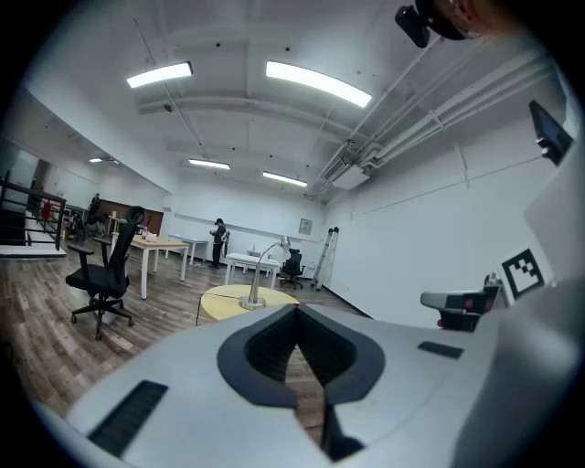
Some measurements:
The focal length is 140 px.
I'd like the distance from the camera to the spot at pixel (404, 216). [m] 1.93m.
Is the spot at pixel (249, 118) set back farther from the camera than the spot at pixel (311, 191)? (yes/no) No.
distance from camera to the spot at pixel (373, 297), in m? 2.23m.
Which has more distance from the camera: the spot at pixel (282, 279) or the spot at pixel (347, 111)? The spot at pixel (282, 279).
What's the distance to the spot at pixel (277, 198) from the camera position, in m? 4.98m.
